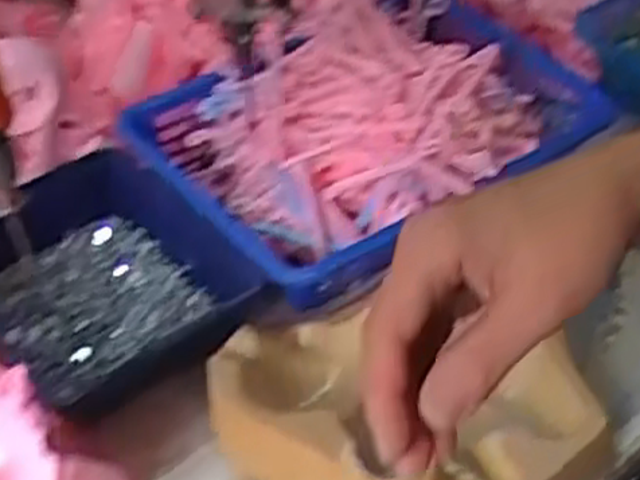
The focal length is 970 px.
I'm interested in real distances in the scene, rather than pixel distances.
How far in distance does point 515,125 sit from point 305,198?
0.15m

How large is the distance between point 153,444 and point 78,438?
0.141 feet

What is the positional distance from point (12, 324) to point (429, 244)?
314mm

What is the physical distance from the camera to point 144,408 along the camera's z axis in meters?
0.54

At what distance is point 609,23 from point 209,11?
37.3 centimetres

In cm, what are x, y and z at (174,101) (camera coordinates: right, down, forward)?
(-10.0, -9.5, 66.7)

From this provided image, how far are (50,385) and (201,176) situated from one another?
7.28 inches

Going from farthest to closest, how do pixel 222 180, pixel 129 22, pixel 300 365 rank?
1. pixel 129 22
2. pixel 222 180
3. pixel 300 365

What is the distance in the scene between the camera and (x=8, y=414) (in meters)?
0.41

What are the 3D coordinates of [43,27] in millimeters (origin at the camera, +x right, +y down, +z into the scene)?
(-238, -183, 844)

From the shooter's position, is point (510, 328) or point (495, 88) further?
point (495, 88)

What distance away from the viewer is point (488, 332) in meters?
0.33

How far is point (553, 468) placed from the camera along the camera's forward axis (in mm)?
464

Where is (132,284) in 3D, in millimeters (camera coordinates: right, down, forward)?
(-116, 28, 602)

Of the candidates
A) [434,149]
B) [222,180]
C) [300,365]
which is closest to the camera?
[300,365]

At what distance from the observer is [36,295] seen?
1.932 ft

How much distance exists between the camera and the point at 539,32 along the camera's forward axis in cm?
77.0

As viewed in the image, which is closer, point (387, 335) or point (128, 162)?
point (387, 335)

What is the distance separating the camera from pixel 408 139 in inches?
23.78

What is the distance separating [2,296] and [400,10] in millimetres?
356

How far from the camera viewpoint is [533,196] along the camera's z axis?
341mm

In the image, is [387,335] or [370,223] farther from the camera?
[370,223]

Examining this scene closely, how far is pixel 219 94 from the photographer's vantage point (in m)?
0.66
